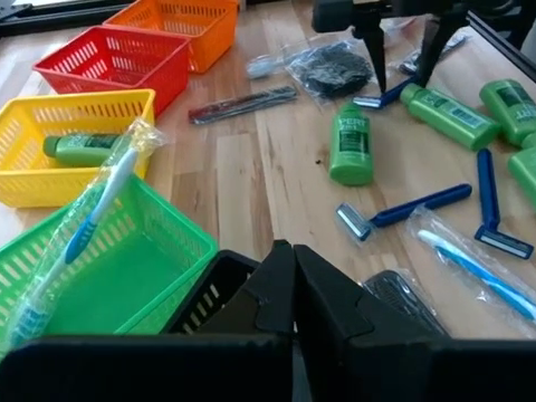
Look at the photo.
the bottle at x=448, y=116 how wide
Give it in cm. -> 3.4 cm
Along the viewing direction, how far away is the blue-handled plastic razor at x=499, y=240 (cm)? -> 26.4 cm
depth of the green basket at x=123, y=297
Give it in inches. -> 10.7 in
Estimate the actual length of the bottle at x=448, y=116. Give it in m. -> 0.100 m
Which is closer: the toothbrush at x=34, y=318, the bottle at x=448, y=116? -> The toothbrush
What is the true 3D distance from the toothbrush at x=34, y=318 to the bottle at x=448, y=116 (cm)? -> 38.7 cm
